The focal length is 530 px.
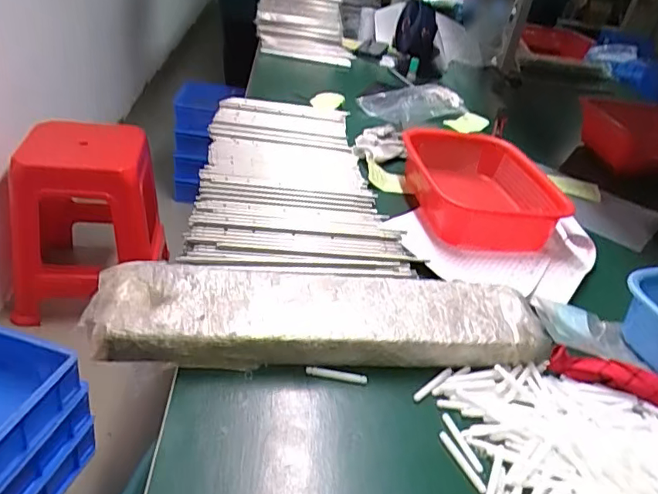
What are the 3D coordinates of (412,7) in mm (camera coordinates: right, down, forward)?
(247, -713, 1568)

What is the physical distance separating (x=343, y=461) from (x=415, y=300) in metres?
0.198

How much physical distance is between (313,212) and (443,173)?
1.066ft

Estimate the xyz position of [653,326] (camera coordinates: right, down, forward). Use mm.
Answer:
(359, 88, 583)

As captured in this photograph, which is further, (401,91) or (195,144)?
(195,144)

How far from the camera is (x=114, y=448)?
1260mm

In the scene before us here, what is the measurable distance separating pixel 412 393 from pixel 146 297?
269 millimetres

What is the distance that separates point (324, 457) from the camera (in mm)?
435

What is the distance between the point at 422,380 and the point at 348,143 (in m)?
0.582

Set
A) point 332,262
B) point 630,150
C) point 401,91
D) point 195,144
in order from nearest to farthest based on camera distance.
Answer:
1. point 332,262
2. point 630,150
3. point 401,91
4. point 195,144

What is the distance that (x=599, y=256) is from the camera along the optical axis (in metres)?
0.758

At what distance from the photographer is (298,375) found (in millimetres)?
507

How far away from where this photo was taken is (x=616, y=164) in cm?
112.3

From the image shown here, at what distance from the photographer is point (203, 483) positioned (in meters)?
0.402

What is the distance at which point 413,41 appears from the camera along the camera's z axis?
155.6 cm

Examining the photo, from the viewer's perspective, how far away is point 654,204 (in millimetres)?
1119

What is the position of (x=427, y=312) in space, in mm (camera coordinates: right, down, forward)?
(103, 69, 554)

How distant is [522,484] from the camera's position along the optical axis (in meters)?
0.431

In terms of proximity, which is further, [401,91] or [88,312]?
[401,91]

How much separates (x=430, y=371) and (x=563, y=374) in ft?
0.473

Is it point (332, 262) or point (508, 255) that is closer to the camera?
point (332, 262)

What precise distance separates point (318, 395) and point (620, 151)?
94.8 centimetres

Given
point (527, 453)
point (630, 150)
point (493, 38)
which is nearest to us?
point (527, 453)
